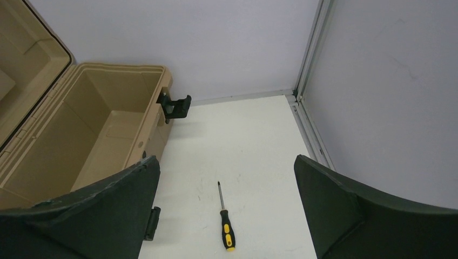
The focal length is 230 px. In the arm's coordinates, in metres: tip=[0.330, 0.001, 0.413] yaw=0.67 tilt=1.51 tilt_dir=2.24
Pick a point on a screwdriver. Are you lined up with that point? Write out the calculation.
Screwdriver: pixel (228, 231)
Spot straight below the gripper: (233, 256)
Gap right in the picture ≈ -0.011 m
Gap up in the picture ≈ 0.042 m
Picture right, in the arm's axes = (cos(yaw), sin(yaw)) = (cos(0.67), sin(0.67)) = (0.784, 0.621)
Picture up, in the arm's axes = (-sin(yaw), cos(yaw)) = (-0.621, 0.784)
Move = gap right × picture right + gap up × picture up = -0.011 × (0.784, 0.621) + 0.042 × (-0.621, 0.784) = (-0.035, 0.026) m
Target = tip + move = (0.330, 0.001) + (-0.035, 0.026) = (0.295, 0.027) m
Distance to move = √((-0.035)² + 0.026²) = 0.044 m
Lined up (within 0.02 m)? 0.044 ≥ 0.02, so no
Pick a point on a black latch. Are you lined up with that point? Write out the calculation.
Black latch: pixel (175, 108)
Spot straight below the gripper: (233, 256)
Gap right in the picture ≈ -0.128 m
Gap up in the picture ≈ 0.281 m
Picture right, in the arm's axes = (cos(yaw), sin(yaw)) = (cos(0.67), sin(0.67)) = (0.784, 0.621)
Picture up, in the arm's axes = (-sin(yaw), cos(yaw)) = (-0.621, 0.784)
Move = gap right × picture right + gap up × picture up = -0.128 × (0.784, 0.621) + 0.281 × (-0.621, 0.784) = (-0.275, 0.141) m
Target = tip + move = (0.330, 0.001) + (-0.275, 0.141) = (0.055, 0.142) m
Distance to move = √((-0.275)² + 0.141²) = 0.309 m
Lined up (within 0.02 m)? 0.309 ≥ 0.02, so no
